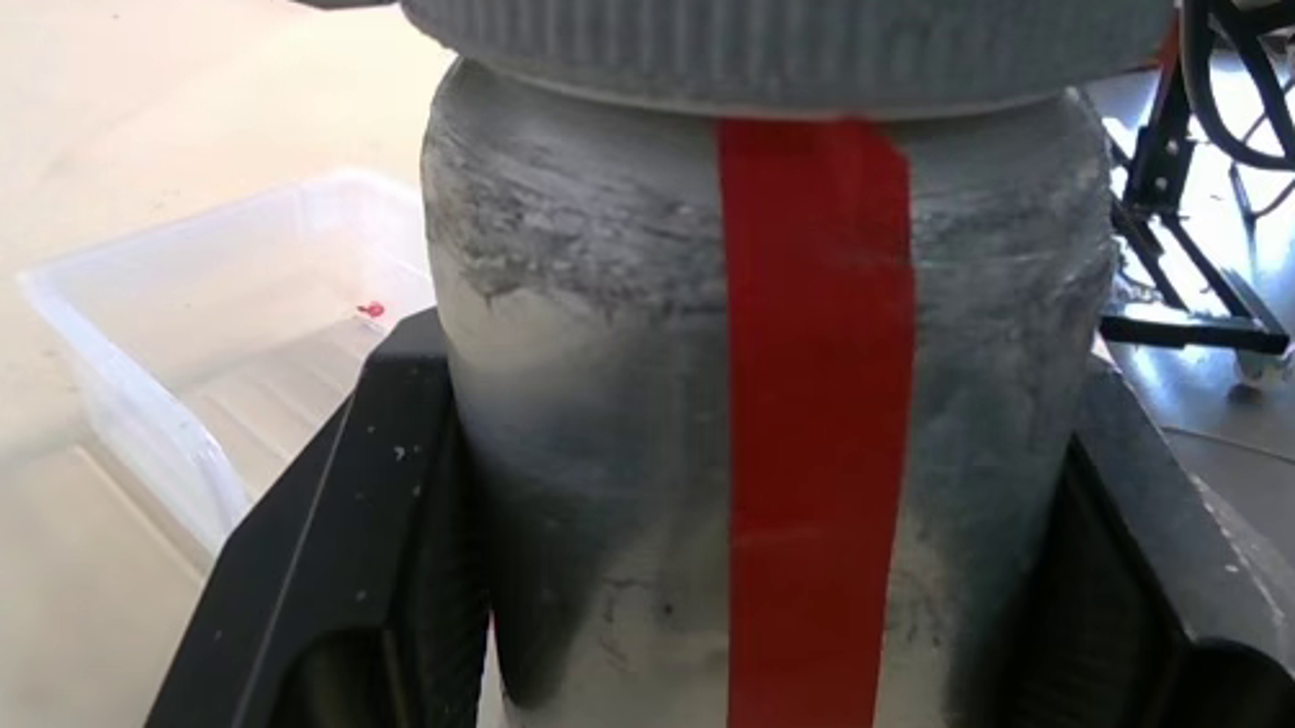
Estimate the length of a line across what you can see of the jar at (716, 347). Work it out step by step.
Physical span ~ 4.1 cm
Edge pixels: (449, 347), (1087, 347)
Span in pixels = 1087 - 449 = 638 px
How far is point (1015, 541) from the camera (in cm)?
6.6
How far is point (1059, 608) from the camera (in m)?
0.068
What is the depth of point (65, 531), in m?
0.235
